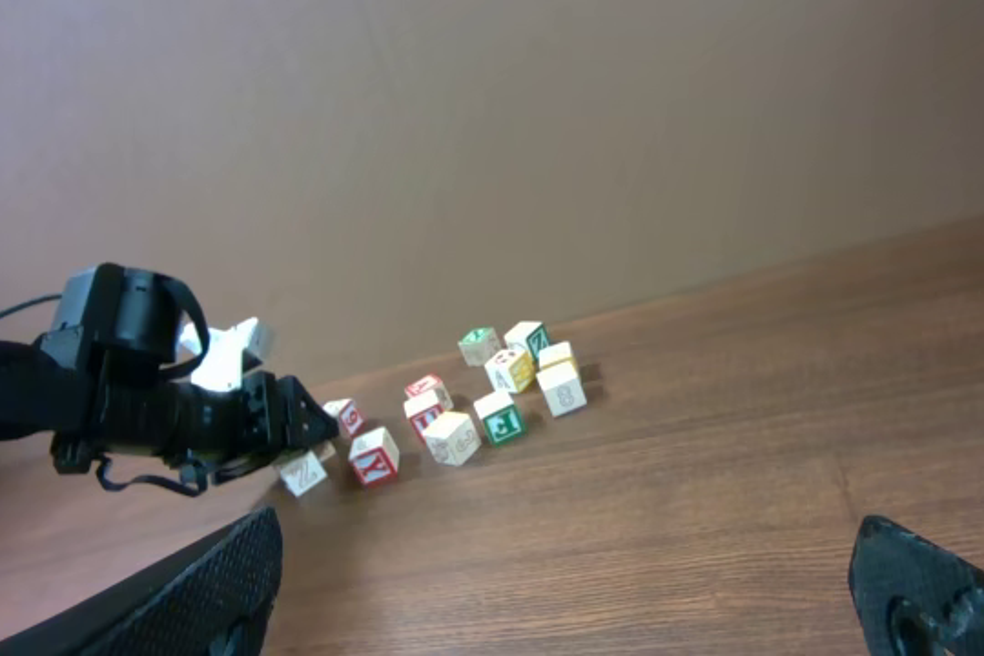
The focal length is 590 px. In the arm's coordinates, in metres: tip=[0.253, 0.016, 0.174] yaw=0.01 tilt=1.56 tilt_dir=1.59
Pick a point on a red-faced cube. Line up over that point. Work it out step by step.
Red-faced cube: pixel (376, 449)
Going straight down, the gripper lands: below the image
Error right in the image: about -0.218 m
Error up in the image: about 0.317 m
Image right, in the arm's axes = (cos(yaw), sin(yaw)) = (cos(0.01), sin(0.01)) = (1.000, 0.010)
Image up, in the arm's axes = (-sin(yaw), cos(yaw)) = (-0.010, 1.000)
Move = error right * image right + error up * image up = -0.218 * (1.000, 0.010) + 0.317 * (-0.010, 1.000) = (-0.221, 0.315) m
New position = tip + move = (0.253, 0.016) + (-0.221, 0.315) = (0.032, 0.331) m
Distance to move = sqrt((-0.221)^2 + 0.315^2) = 0.385 m
Already lined up (within 0.02 m)? 0.385 >= 0.02, so no
